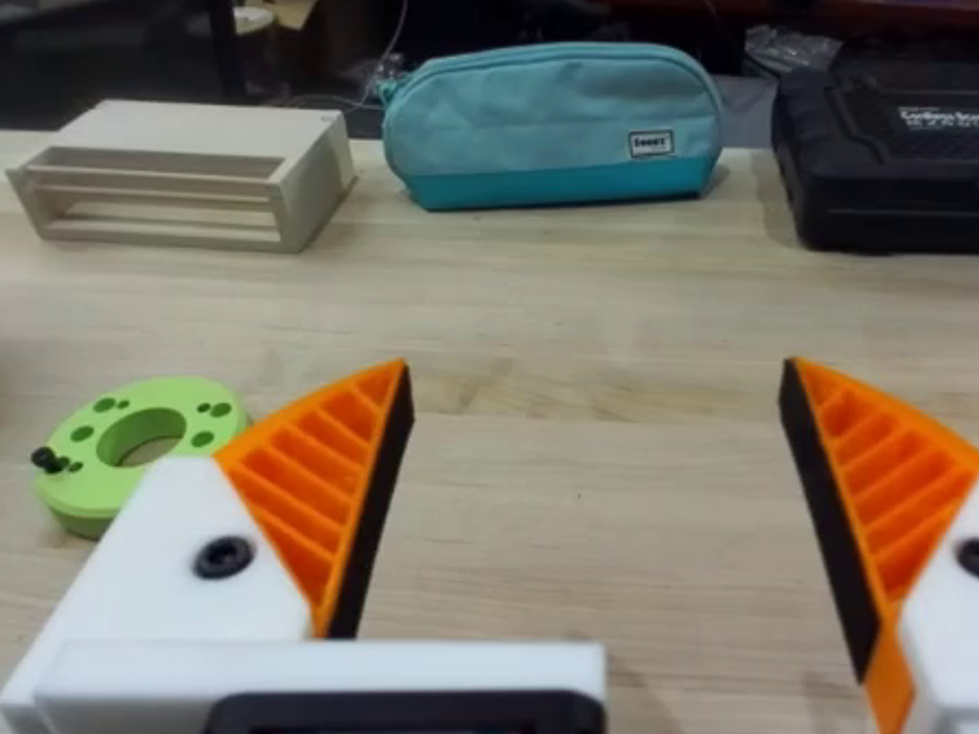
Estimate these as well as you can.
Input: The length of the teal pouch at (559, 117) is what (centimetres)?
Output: 23.7
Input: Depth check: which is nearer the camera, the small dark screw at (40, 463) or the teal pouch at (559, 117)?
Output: small dark screw
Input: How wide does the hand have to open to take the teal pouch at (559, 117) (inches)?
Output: 4.2
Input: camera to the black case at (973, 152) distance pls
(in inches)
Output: 19.5
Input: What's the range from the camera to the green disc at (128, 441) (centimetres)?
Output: 38.1
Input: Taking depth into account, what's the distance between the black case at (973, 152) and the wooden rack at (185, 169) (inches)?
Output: 20.0
